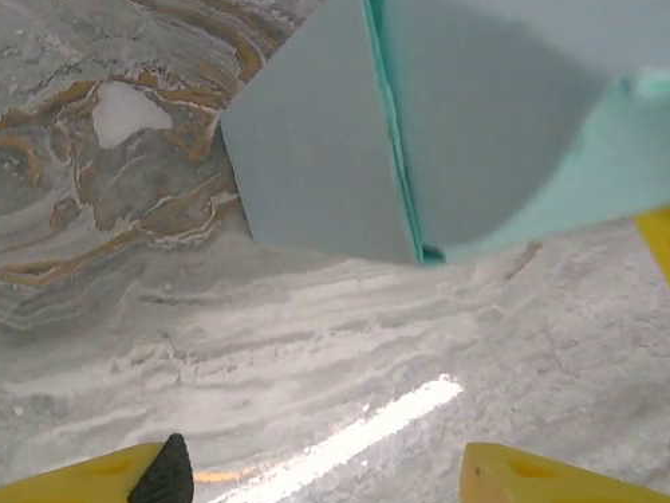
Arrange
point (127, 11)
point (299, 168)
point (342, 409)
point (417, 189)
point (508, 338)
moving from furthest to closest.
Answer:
point (508, 338), point (342, 409), point (127, 11), point (299, 168), point (417, 189)

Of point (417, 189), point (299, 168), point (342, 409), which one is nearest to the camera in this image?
point (417, 189)

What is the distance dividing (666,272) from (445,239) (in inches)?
3.06

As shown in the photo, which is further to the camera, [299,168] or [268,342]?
[268,342]

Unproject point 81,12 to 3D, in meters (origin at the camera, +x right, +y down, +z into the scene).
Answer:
(-0.073, -0.068, 0.149)

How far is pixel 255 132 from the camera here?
12.9 cm

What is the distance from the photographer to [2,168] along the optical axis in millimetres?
141

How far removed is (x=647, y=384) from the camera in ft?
0.74

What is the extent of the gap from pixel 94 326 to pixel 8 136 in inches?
2.27

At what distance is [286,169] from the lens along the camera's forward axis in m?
0.12

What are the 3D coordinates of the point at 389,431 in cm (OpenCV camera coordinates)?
(1.9, 6.3, 18.2)

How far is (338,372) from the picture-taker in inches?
6.91

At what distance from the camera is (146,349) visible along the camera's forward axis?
0.504 feet

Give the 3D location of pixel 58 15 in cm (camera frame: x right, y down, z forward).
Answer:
(-7.8, -6.7, 14.7)

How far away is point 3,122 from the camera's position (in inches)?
5.56

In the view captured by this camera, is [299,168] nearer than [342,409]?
Yes

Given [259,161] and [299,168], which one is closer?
[299,168]

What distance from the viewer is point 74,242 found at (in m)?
0.15

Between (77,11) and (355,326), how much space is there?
0.13 metres

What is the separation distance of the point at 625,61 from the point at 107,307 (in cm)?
14.3

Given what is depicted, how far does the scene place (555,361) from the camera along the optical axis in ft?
0.68

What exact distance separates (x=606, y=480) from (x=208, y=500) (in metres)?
0.12
